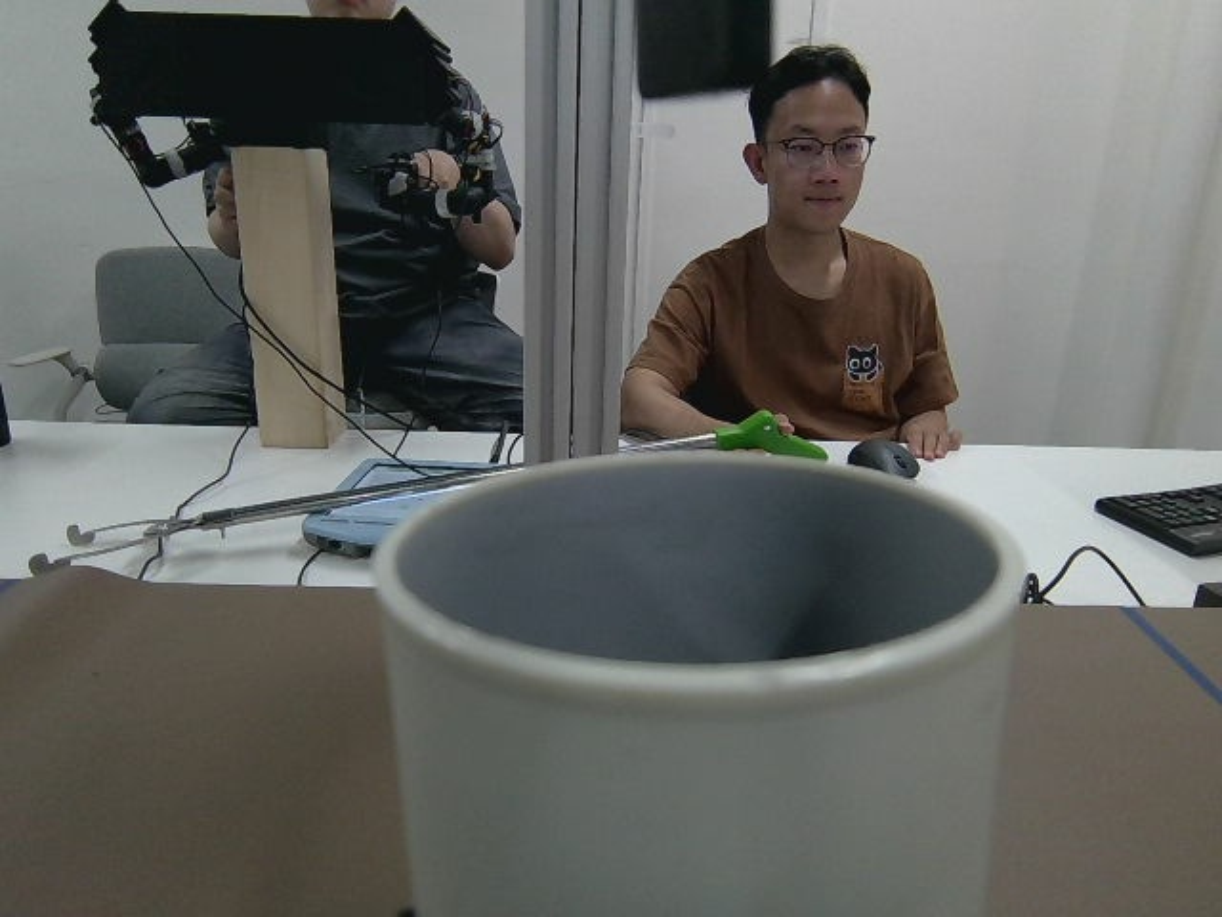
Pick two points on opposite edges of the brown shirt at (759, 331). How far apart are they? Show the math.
Real span ≈ 51.0 cm
Endpoints: (649, 327), (941, 339)
Apparent span = √((941 - 649)² + (339 - 327)²) = 292 px
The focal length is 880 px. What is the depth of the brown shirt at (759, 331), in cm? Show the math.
Depth = focal length × real span / apparent span = 880 × 51.0 / 292 = 153.7 cm
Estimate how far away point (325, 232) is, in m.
1.179
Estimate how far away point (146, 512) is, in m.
0.991
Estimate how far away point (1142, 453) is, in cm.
131.6
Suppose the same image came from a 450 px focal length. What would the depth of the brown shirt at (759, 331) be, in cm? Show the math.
Depth = focal length × real span / apparent span = 450 × 51.0 / 292 = 78.6 cm
